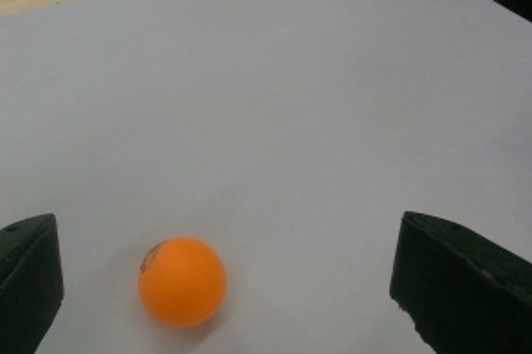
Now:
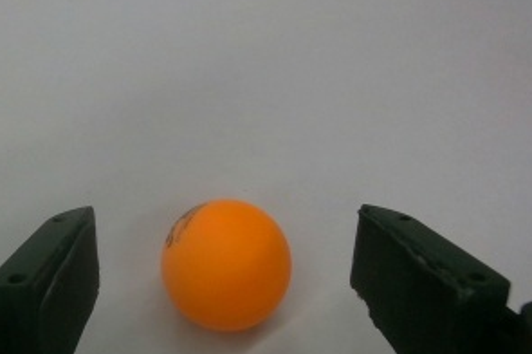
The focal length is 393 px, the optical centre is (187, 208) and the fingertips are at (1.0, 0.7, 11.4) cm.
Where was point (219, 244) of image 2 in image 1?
[178, 268]
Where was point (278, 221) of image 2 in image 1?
[216, 250]
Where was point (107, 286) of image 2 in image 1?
[92, 304]
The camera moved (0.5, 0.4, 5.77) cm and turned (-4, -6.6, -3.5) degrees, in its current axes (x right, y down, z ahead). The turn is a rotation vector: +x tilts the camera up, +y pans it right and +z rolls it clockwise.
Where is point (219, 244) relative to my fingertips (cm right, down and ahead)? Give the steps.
In image 1: (178, 268)
Lens distortion: small
Corrected for the turn = (178, 268) rotated by (4, 6.6, 3.5) degrees = (220, 241)
Parallax in y = 241 - 244 = -3 px, too small to triangulate
Estimated depth ~ 10.7 cm
Right of the camera = (x - centre x) * depth / focal length = (219 - 187) * 10.7 / 393 = 0.9 cm
Down from the camera = (y - centre y) * depth / focal length = (244 - 208) * 10.7 / 393 = 1.0 cm
Offset = (right, down, depth) - fingertips = (0.9, 1.0, 10.7) - (1.0, 0.7, 11.4) = (-0.1, 0.3, -0.7) cm
Would closing now pinch that exact spot? yes
